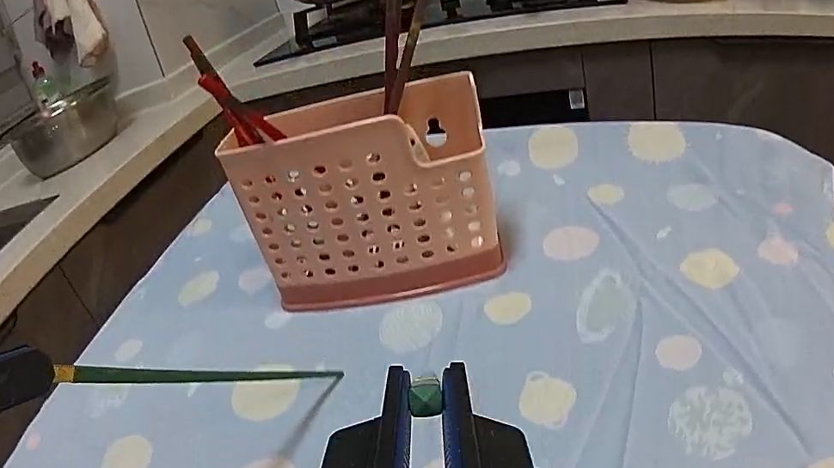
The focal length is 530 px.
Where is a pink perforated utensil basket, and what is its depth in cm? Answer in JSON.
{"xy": [365, 208], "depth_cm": 36.9}
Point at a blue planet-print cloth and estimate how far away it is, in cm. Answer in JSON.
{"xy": [685, 332], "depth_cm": 31.7}
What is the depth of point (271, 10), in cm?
138.9
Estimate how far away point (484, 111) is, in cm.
91.8
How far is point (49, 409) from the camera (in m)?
0.382
